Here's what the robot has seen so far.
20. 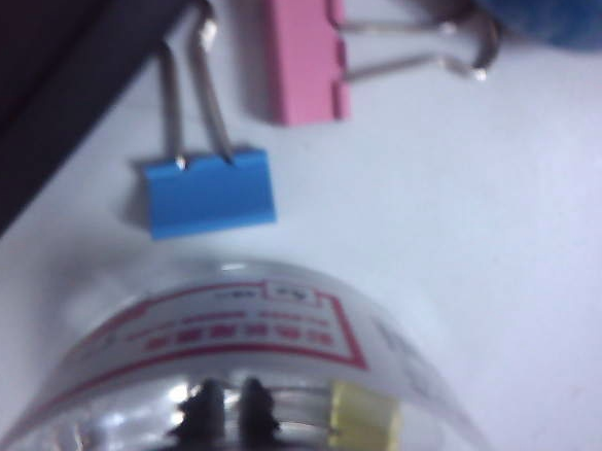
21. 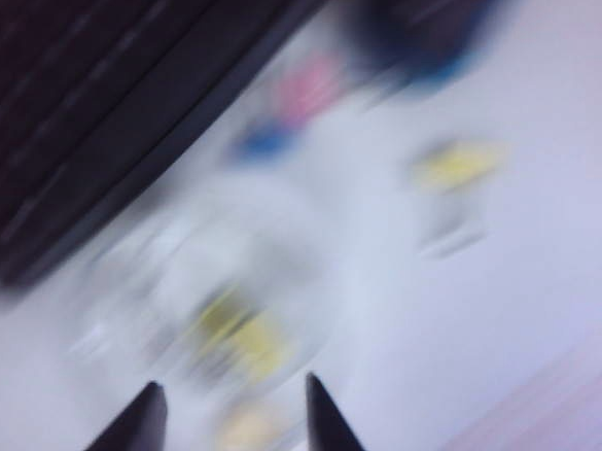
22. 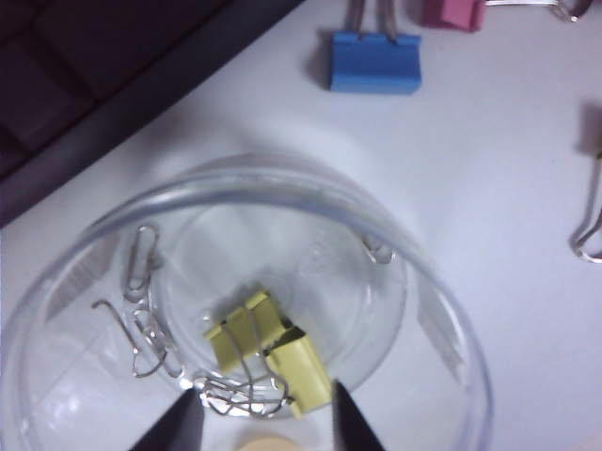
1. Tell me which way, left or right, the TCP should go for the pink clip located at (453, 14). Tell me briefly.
I'd say right.
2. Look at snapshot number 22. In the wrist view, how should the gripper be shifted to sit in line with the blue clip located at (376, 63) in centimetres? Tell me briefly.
You'd go 2.7 centimetres right and 6.1 centimetres up.
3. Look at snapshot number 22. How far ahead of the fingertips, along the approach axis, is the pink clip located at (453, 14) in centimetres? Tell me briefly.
Roughly 6.4 centimetres ahead of the tips.
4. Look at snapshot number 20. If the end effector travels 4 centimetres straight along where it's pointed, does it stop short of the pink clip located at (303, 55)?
No
